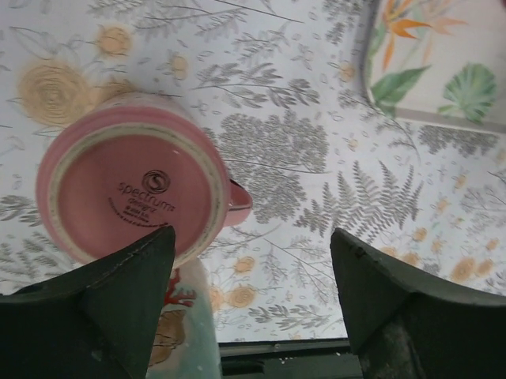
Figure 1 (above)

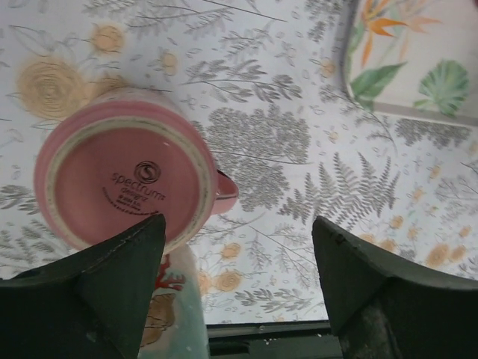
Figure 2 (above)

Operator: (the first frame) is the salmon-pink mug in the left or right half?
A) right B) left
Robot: B) left
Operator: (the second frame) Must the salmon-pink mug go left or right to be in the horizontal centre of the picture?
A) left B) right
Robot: B) right
